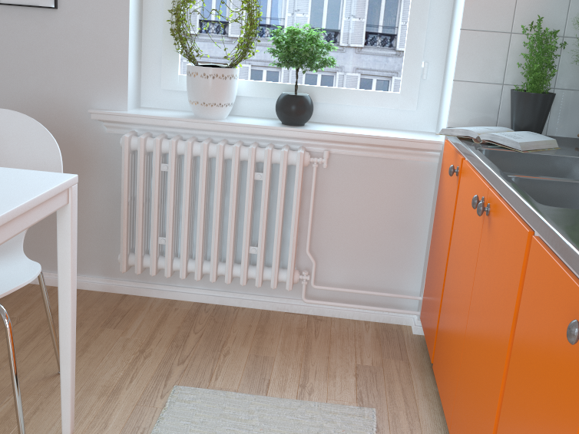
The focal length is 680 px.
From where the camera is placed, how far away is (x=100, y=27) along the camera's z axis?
271 cm

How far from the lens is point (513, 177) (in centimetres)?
179

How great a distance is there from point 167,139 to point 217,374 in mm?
971

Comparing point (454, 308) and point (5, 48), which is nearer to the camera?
point (454, 308)

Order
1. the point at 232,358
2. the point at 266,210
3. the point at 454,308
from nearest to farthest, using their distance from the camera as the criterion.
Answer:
1. the point at 454,308
2. the point at 232,358
3. the point at 266,210

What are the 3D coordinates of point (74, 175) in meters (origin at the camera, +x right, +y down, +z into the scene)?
(-0.56, -0.11, 1.76)

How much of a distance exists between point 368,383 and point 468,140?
2.98ft

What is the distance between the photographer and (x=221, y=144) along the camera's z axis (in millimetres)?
2662

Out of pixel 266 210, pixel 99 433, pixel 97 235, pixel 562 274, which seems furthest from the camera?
pixel 97 235

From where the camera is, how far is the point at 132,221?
286 cm

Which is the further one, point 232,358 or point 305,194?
point 305,194

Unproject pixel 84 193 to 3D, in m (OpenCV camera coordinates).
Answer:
(-0.88, -0.10, 2.90)

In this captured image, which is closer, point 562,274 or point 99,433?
point 562,274

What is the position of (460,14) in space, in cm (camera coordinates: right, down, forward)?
(64, -76, 255)

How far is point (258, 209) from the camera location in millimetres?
2856

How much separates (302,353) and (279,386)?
27cm

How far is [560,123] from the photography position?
102 inches

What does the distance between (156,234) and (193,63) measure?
2.35 feet

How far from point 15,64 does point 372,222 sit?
1615 millimetres

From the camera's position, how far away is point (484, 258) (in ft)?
5.87

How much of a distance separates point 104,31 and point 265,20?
0.66 metres

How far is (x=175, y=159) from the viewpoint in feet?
8.87

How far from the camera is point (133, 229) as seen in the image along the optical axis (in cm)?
291
